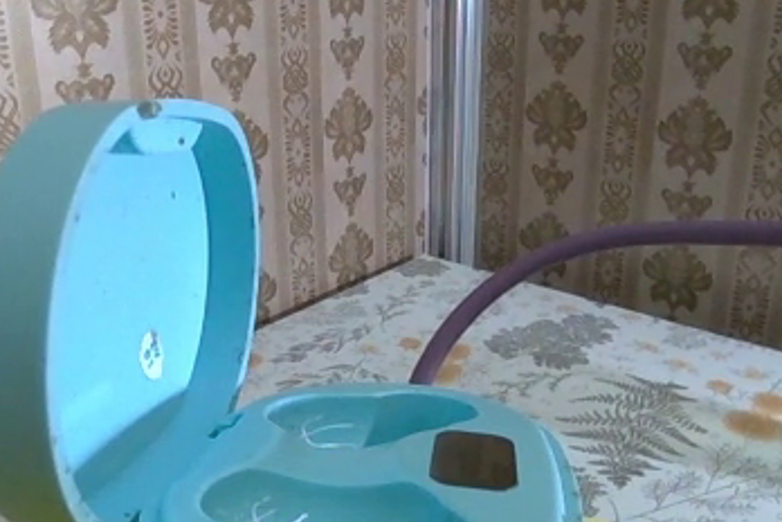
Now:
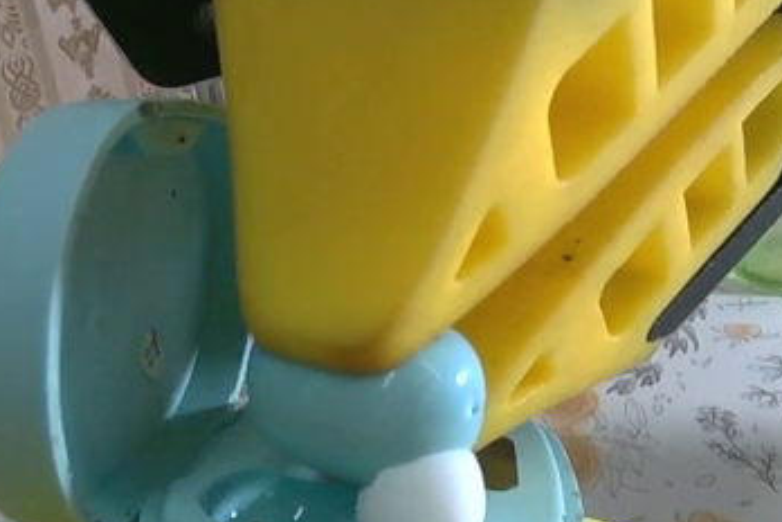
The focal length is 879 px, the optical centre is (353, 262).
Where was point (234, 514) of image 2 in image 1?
moved
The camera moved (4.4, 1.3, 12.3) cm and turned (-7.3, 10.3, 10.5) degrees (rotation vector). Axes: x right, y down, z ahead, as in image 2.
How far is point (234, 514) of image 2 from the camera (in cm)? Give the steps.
In image 1: it moved, so can't triangulate
Depth by eye ≈ 7.3 cm
